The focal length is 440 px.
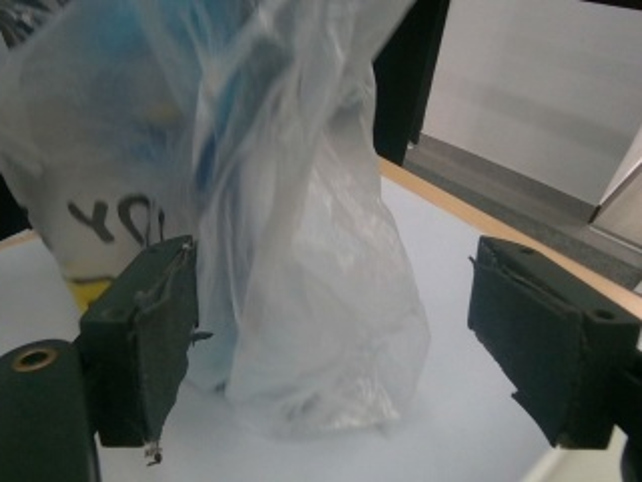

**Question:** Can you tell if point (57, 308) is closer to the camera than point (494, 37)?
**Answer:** Yep

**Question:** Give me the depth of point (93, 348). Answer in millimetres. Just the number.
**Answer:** 61

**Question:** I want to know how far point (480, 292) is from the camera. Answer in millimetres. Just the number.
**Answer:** 99

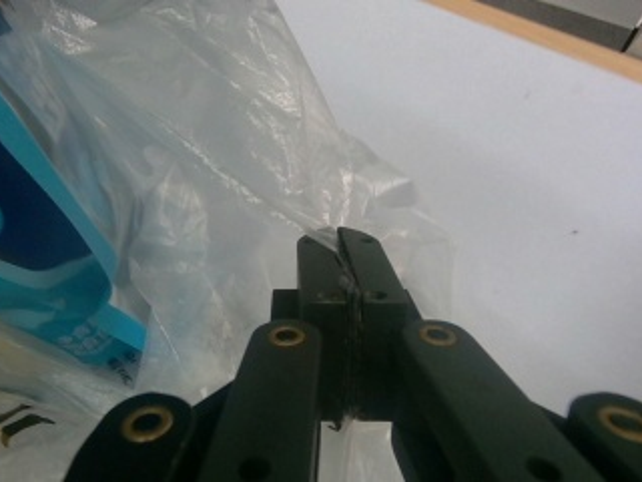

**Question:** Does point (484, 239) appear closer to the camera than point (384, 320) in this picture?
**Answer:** Nope

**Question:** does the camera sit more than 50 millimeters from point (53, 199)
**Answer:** Yep

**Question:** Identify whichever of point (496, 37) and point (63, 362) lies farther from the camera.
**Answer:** point (496, 37)

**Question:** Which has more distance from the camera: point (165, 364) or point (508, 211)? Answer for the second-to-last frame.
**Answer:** point (508, 211)

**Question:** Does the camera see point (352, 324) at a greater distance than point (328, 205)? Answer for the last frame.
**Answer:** Nope

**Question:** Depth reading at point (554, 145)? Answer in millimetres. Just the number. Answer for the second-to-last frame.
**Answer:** 1622

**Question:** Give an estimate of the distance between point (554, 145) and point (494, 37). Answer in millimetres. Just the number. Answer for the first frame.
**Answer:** 449

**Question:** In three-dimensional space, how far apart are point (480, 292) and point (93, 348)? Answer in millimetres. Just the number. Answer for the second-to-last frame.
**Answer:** 78

